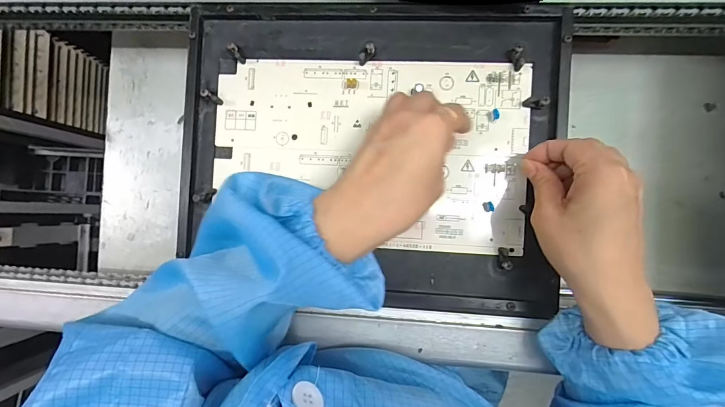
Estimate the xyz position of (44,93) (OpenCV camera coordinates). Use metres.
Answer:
(-0.646, -0.223, 0.727)

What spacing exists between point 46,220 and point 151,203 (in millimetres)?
561

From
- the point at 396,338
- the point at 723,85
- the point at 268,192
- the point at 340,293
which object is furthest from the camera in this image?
the point at 723,85

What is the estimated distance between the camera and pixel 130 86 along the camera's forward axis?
0.464m

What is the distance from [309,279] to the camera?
0.220m

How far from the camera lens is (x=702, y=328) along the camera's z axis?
25.0 cm

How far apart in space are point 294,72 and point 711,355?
374 millimetres

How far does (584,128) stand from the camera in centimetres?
45.9

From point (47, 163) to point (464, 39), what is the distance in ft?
3.672

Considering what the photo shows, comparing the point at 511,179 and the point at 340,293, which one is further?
the point at 511,179

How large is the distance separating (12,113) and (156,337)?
714mm

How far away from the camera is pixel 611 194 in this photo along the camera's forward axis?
246 mm

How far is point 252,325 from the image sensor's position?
0.742 ft

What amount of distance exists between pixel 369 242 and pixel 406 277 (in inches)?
4.53

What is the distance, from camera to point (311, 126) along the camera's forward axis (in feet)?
1.143

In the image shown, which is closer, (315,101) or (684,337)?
(684,337)

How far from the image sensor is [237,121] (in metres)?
0.353

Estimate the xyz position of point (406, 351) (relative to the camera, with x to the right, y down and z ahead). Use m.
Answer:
(0.039, 0.134, 0.331)

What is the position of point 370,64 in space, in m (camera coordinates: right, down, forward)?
(0.007, -0.129, 0.345)

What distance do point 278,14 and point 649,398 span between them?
1.347ft

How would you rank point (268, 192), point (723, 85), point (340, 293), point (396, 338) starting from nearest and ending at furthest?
point (340, 293), point (268, 192), point (396, 338), point (723, 85)

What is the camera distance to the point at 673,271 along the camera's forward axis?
0.412 m
